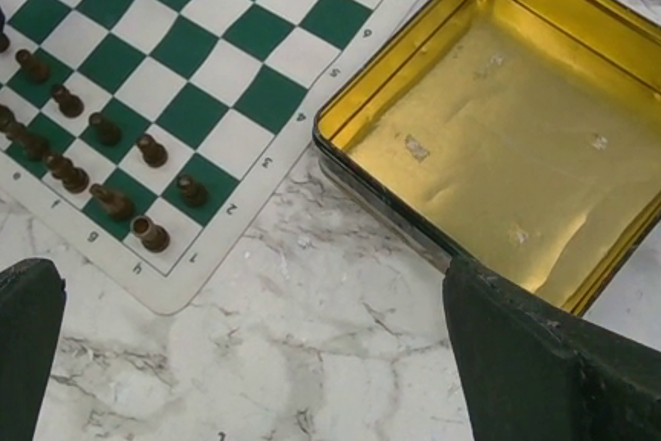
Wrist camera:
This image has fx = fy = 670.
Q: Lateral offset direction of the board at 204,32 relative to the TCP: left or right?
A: left
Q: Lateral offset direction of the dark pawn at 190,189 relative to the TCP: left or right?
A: left
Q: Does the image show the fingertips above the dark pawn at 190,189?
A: no
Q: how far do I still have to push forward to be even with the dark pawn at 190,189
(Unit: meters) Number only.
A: 0.174
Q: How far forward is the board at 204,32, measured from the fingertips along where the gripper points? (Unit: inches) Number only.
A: 11.6
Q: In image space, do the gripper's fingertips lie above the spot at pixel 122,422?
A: yes
